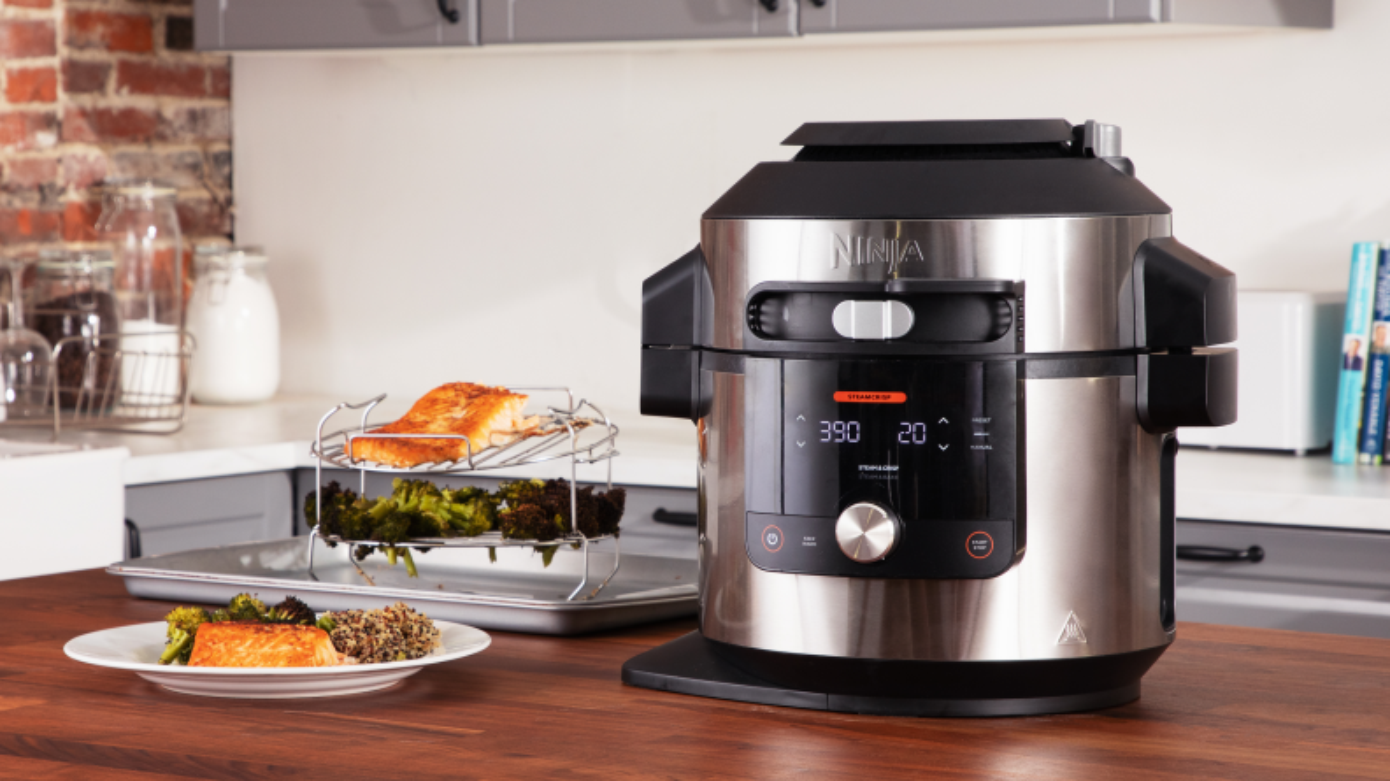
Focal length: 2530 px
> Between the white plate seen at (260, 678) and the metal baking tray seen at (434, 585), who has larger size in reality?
my pick is the metal baking tray
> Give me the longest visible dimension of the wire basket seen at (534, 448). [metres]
I'd guess 0.23 meters.
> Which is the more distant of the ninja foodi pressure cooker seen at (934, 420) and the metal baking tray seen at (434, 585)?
Looks like the metal baking tray.
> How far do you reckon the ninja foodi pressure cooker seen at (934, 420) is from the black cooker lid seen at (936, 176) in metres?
About 0.14 meters apart.
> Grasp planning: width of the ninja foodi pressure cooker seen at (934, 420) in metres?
That'd be about 0.36 meters.
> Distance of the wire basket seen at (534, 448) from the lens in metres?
Looks like 1.89 meters.
